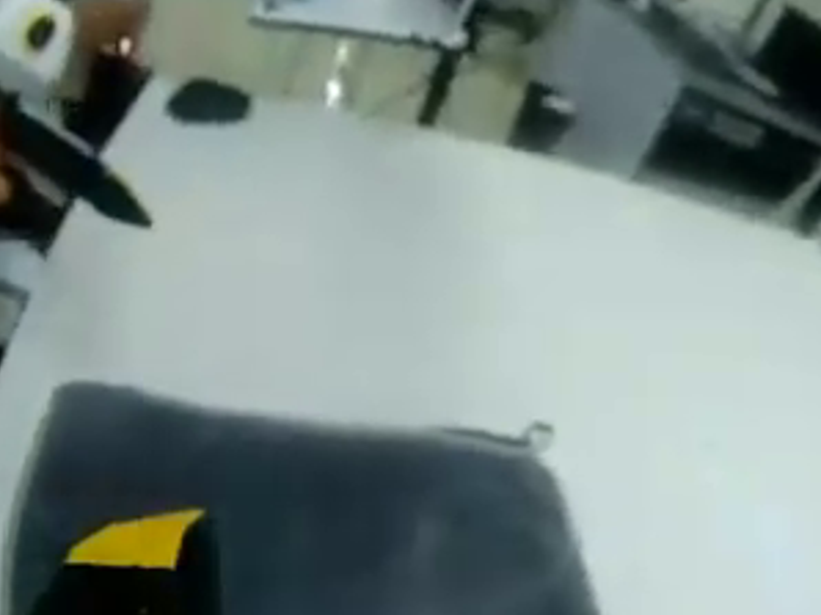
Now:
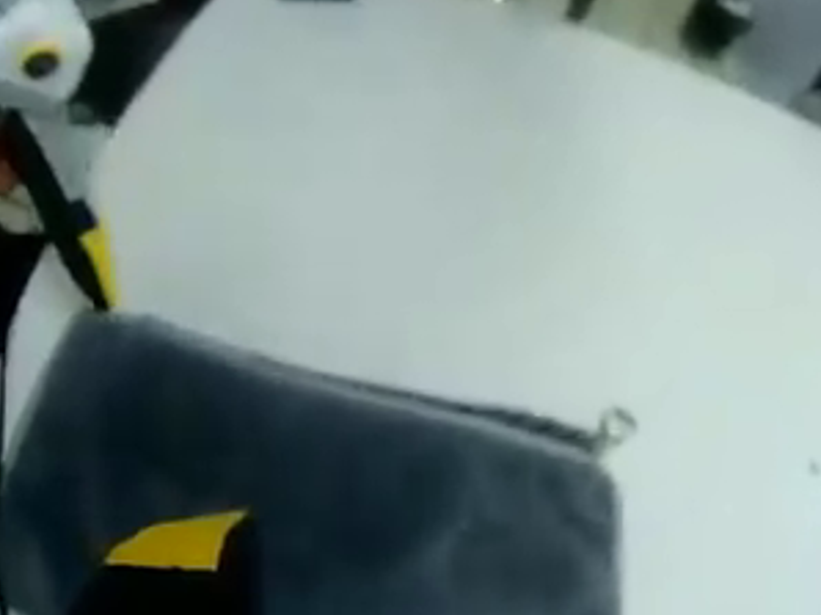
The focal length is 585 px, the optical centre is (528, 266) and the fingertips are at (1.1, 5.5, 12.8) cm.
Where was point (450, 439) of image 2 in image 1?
[402, 452]
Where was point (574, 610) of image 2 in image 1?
[545, 576]
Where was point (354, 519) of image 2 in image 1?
[336, 526]
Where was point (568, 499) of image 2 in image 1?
[516, 485]
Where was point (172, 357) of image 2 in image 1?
[146, 407]
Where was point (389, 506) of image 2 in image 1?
[359, 513]
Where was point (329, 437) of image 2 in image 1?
[294, 461]
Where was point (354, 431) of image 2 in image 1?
[316, 455]
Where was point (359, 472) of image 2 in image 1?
[327, 489]
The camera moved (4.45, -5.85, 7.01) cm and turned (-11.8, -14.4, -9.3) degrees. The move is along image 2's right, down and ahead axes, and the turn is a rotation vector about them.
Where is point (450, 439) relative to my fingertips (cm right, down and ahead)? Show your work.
Same point in image 1: (402, 452)
Lens distortion: small
With the camera's turn undone = (402, 452) rotated by (11.8, 14.4, 9.3) degrees = (536, 313)
Shift in y = 313 - 439 = -126 px
Pixels from centre = 313 - 266 = 47 px
Depth = (focal length * move down - pixels from centre * move ahead) / shift = (585 * (-5.85) - 47 * 7.01) / (-126) = (-3422.25 - 329.47) / (-126) = -3751.72 / (-126) = 29.8 cm
Right of the camera ~ -4.1 cm
Down from the camera ~ 9.2 cm
Offset = (right, down, depth) - fingertips = (-4.1, 9.2, 29.8) - (1.1, 5.5, 12.8) = (-5.2, 3.7, 17.0) cm
If I closed now, would that point be between the fingertips? no
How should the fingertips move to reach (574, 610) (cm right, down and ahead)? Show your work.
Same point in image 1: (545, 576)
Lens distortion: too large to triangulate
Estimated depth ~ 27.2 cm
Right of the camera ~ 2.4 cm
Down from the camera ~ 18.3 cm
Offset = (right, down, depth) - fingertips = (2.4, 18.3, 27.2) - (1.1, 5.5, 12.8) = (1.3, 12.8, 14.4) cm
If I closed now, would that point be between the fingertips? no
